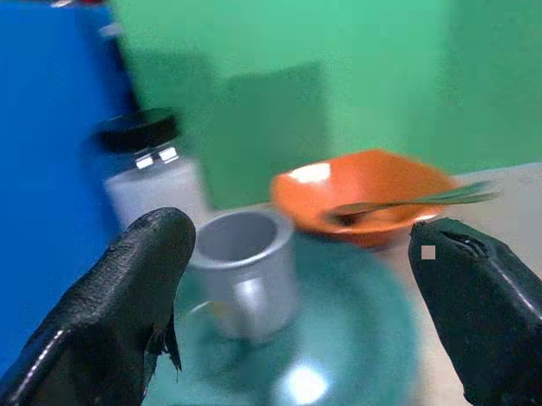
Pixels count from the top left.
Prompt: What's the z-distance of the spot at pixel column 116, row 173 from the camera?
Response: The depth is 15.8 in.

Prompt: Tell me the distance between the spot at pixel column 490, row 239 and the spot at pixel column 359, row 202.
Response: Roughly 14.5 in.

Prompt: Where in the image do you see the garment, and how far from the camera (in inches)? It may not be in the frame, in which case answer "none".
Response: none

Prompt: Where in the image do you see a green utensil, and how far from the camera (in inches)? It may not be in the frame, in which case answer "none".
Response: column 417, row 201, 13.6 in

